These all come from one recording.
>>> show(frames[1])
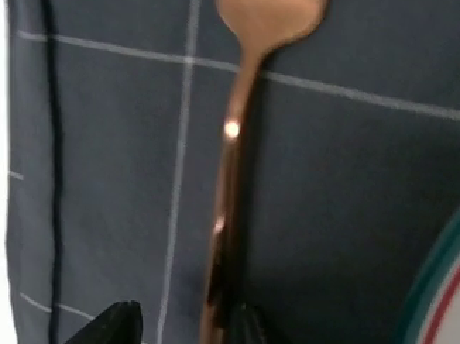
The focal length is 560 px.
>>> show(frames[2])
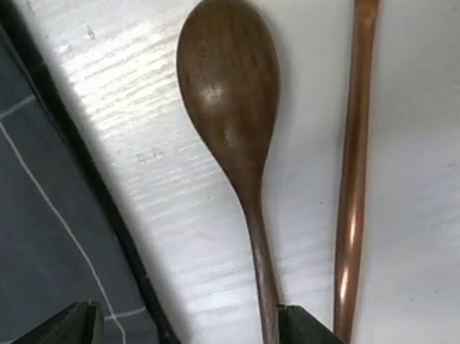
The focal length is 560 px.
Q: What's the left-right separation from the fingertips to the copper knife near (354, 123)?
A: Just about 2.1 inches to the right.
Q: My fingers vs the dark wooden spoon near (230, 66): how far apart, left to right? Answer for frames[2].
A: Estimate: 0.5 inches to the right.
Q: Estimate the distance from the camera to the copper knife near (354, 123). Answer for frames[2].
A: Close to 7.0 inches.
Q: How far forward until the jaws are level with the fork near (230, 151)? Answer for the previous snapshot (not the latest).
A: 0.9 inches or so.
